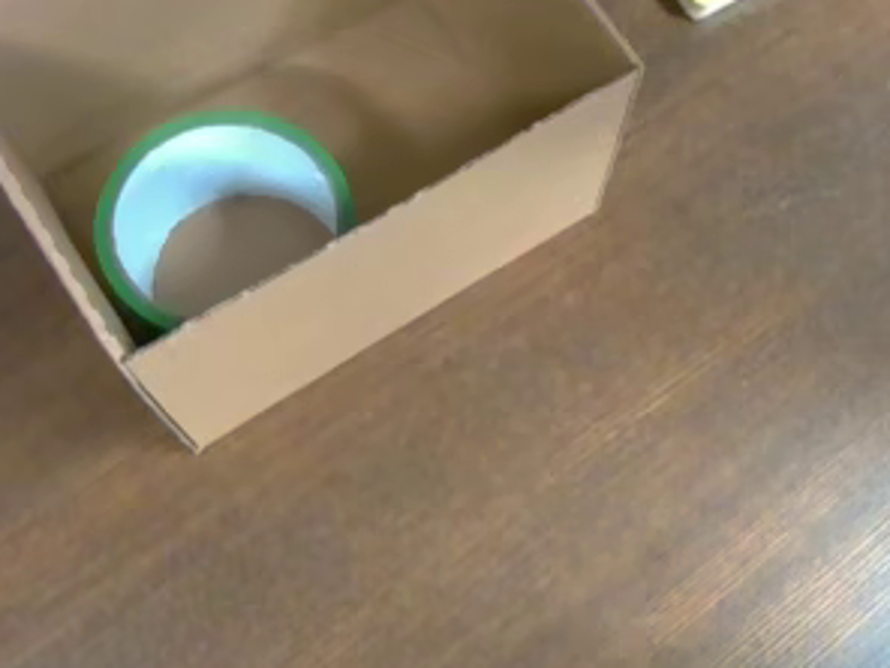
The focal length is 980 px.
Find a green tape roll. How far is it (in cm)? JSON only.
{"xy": [220, 154], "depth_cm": 37.0}
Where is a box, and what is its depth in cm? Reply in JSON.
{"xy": [419, 40], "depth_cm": 42.6}
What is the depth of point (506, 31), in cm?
39.3
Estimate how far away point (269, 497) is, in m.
0.37
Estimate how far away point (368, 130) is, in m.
0.41
